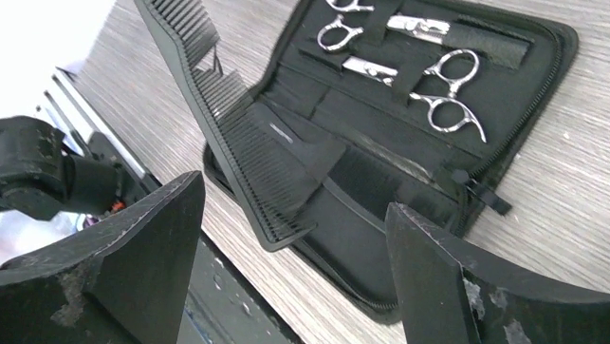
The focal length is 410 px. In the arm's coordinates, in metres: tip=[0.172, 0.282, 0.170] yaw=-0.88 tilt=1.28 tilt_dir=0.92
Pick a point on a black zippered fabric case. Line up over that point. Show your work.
Black zippered fabric case: pixel (348, 121)
Going straight down, the gripper lands at: (431, 252)
Gap right in the image ≈ -0.050 m
Gap up in the image ≈ 0.101 m
Image right, in the arm's axes = (cos(yaw), sin(yaw)) = (cos(-0.88), sin(-0.88)) = (0.637, -0.771)
Image up, in the arm's axes = (-sin(yaw), cos(yaw)) = (0.771, 0.637)
Move = gap right · image right + gap up · image up = -0.050 · (0.637, -0.771) + 0.101 · (0.771, 0.637) = (0.046, 0.103) m
Target = tip + move = (0.172, 0.282) + (0.046, 0.103) = (0.218, 0.385) m
Length of the move = √(0.046² + 0.103²) = 0.113 m
Lined up before moving (within 0.02 m)? 0.113 ≥ 0.02, so no
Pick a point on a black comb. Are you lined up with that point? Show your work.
Black comb: pixel (186, 34)
Going straight down, the gripper lands at: (431, 252)
Gap right in the image ≈ -0.030 m
Gap up in the image ≈ 0.070 m
Image right, in the arm's axes = (cos(yaw), sin(yaw)) = (cos(-0.88), sin(-0.88)) = (0.637, -0.771)
Image up, in the arm's axes = (-sin(yaw), cos(yaw)) = (0.771, 0.637)
Move = gap right · image right + gap up · image up = -0.030 · (0.637, -0.771) + 0.070 · (0.771, 0.637) = (0.035, 0.068) m
Target = tip + move = (0.172, 0.282) + (0.035, 0.068) = (0.207, 0.350) m
Length of the move = √(0.035² + 0.068²) = 0.076 m
Lined up (within 0.02 m)? 0.076 ≥ 0.02, so no
